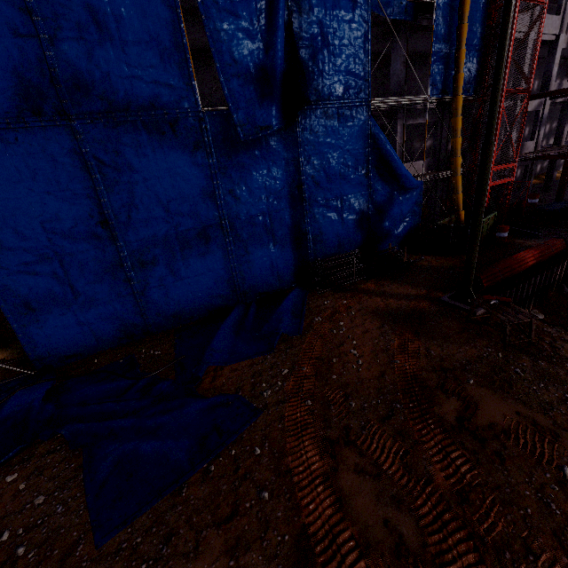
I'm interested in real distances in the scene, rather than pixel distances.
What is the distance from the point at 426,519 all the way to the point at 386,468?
1029mm

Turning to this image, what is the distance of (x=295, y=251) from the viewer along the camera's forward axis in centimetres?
1396

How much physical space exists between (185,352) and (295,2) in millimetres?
13690

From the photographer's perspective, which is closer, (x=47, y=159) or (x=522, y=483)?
(x=522, y=483)

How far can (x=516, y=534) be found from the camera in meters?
4.71

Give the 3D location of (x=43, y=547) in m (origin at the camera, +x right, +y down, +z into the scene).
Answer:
(-4.57, 4.99, 5.39)

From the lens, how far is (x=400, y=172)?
14.7m

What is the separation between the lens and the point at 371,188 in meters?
14.8

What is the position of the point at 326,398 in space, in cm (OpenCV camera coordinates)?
(116, 315, 779)

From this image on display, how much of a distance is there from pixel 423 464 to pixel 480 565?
1.62m

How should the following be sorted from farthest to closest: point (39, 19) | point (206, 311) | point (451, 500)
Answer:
point (206, 311) → point (39, 19) → point (451, 500)

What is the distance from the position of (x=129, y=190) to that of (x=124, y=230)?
143 cm

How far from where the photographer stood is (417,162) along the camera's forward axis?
1838cm

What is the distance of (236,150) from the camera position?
11.3 m

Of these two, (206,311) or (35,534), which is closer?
(35,534)

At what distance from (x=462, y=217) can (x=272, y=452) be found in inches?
655

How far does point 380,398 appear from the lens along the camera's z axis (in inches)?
298

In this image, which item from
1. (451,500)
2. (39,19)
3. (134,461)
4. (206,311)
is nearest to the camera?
(451,500)

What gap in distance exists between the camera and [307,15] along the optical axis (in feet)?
35.8

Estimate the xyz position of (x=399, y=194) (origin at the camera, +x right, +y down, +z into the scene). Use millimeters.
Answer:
(6458, -4973, 15836)

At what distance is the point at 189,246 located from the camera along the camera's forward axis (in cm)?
1157

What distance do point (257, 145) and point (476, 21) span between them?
45.7 ft

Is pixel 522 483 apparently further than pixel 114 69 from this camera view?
No
